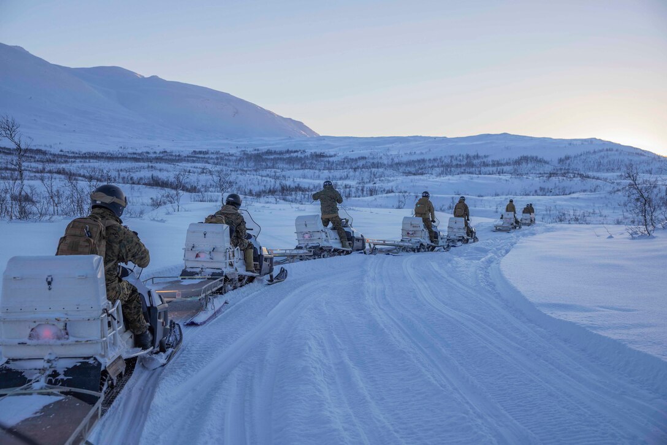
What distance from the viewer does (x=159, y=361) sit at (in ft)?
14.4

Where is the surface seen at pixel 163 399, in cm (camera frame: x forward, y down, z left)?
(371, 155, 149)

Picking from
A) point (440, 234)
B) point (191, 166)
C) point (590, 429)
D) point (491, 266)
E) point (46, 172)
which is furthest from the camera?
point (191, 166)

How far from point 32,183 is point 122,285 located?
28.1 m

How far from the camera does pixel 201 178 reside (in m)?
45.7

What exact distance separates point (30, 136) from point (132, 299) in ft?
272

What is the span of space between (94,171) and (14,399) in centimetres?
4243

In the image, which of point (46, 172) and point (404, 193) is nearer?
point (46, 172)

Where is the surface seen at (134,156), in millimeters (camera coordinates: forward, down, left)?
(63938, -9904, 30035)

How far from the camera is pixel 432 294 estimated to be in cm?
757

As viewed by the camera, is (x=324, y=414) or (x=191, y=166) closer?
(x=324, y=414)

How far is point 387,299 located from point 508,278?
2.80 m

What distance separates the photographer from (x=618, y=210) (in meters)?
35.5

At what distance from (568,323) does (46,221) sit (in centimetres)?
1458

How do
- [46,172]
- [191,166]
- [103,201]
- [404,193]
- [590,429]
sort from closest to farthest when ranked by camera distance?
[590,429], [103,201], [46,172], [404,193], [191,166]

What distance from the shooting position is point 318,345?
195 inches

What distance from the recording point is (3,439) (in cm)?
236

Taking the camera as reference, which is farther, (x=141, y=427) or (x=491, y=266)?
(x=491, y=266)

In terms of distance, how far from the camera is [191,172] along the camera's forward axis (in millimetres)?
46875

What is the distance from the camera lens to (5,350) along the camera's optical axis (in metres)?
3.21

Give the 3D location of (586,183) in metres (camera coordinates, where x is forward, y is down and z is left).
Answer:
(54.53, -5.05, -32.56)

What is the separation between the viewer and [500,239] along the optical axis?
58.1ft

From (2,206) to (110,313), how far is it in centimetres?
1603
